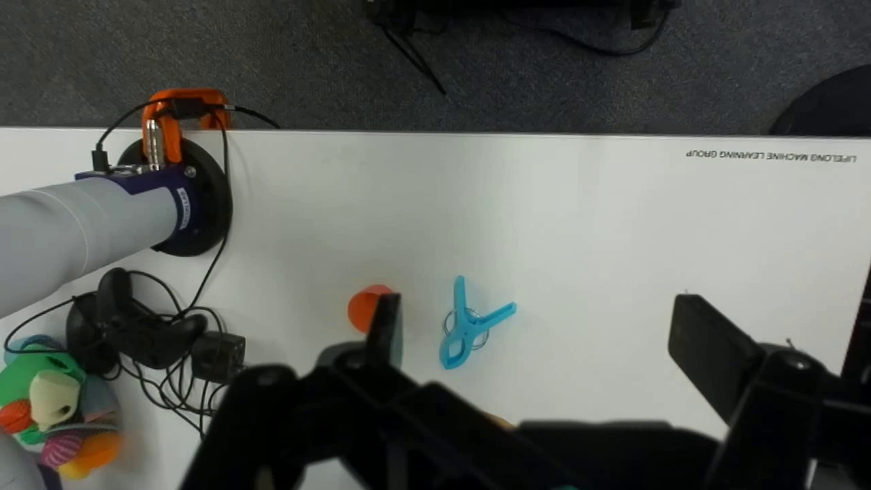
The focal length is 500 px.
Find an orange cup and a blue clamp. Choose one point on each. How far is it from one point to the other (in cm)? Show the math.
Orange cup: at (364, 301), depth ~ 60.9 cm
Blue clamp: at (473, 325), depth ~ 61.3 cm
Difference across the image ~ 13.6 cm
Depth difference = 61.3 - 60.9 = 0.4 cm
Distance = sqrt(difference across the image**2 + depth difference**2) = sqrt(13.6**2 + 0.4**2) = 13.6 cm
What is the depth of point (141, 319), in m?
0.661
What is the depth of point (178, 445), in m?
0.791
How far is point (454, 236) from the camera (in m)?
0.602
